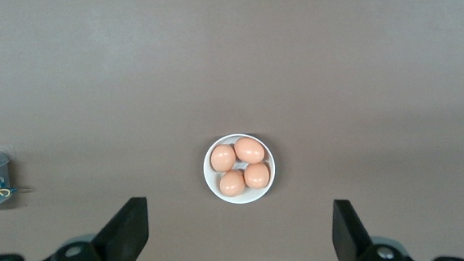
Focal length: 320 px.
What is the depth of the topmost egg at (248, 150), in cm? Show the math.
Actual size ≈ 4.8 cm
Edges: (235, 150), (263, 150)
Size in the image = 263 − 235 = 28 px
Depth = focal length × actual size / size in the image = 320 × 4.8 / 28 = 54.9 cm
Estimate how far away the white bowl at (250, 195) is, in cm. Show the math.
Actual size ≈ 11.9 cm
Edges: (214, 143), (264, 193)
Size in the image = √((264 − 214)² + (193 − 143)²) = 71 px
Depth = focal length × actual size / size in the image = 320 × 11.9 / 71 = 53.6 cm
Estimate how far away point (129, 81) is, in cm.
56.1
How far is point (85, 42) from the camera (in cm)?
55.6
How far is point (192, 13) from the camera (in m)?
0.546
